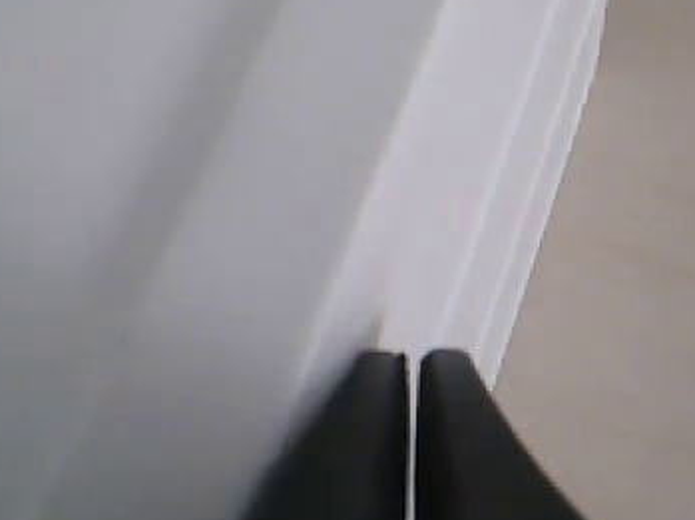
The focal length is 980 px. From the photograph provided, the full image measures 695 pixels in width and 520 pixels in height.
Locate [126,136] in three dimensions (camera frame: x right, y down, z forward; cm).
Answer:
(-2.5, -1.4, 11.2)

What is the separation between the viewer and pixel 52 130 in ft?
0.375

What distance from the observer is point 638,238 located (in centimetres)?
32.5

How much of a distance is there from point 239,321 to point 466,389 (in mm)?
25

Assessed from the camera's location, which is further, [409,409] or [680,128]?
[680,128]

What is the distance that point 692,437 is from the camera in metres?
0.302

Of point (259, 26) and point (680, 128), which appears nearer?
point (259, 26)

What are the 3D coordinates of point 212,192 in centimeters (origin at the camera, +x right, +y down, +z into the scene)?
(-1.5, -0.7, 10.9)

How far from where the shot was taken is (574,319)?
32.0 centimetres

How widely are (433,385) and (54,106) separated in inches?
2.12

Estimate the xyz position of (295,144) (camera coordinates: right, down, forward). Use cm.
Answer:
(-0.6, -1.3, 10.9)

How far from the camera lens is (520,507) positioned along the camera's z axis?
84 millimetres

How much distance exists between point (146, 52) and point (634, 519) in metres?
0.235

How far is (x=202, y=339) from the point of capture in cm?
10.4

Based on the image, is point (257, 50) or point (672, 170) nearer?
point (257, 50)

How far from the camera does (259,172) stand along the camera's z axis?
0.356ft

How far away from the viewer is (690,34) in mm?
345

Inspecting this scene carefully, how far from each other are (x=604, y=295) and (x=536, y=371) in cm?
3.4

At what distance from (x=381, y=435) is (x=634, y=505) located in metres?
0.227

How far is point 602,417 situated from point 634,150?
93 mm

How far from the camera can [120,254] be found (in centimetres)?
10.8
